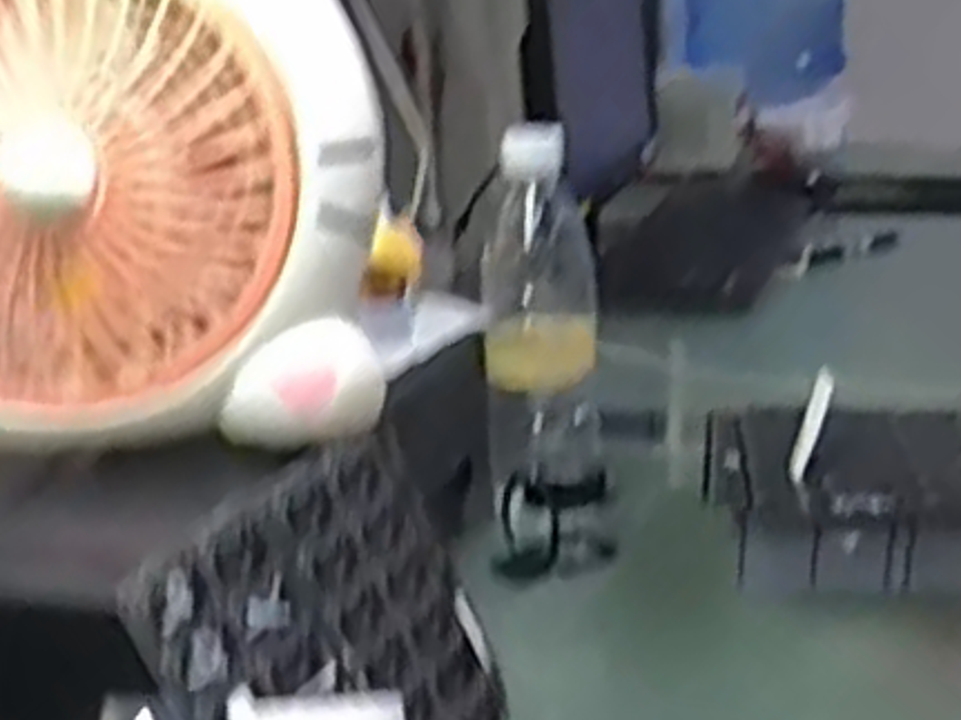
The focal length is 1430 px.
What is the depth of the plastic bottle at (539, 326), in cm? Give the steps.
Edges: (525, 121), (548, 487)
True size ≈ 20.4 cm
Size in pixels = √((548 − 525)² + (487 − 121)²) = 367 px
Depth = focal length × true size / size in pixels = 1430 × 20.4 / 367 = 79.5 cm
